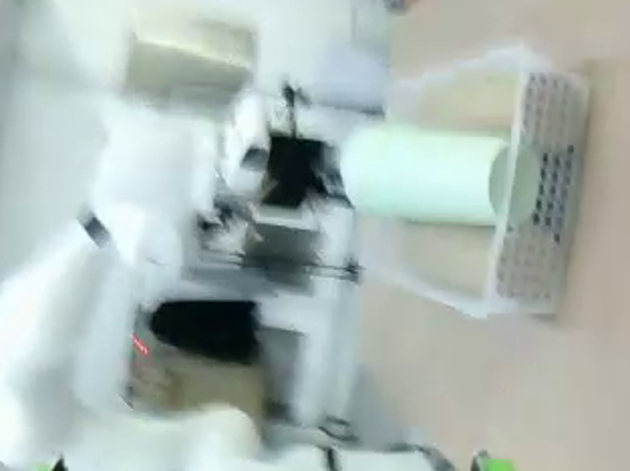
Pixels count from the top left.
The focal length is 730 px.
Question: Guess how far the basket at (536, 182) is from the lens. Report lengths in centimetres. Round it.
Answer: 54 cm

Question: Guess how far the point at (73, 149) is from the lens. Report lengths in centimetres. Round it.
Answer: 409 cm

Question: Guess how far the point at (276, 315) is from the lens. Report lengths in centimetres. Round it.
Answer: 436 cm

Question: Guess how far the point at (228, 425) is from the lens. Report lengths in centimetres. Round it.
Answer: 112 cm

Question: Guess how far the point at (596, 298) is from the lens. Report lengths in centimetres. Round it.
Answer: 52 cm

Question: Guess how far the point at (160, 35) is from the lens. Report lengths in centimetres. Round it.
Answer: 411 cm

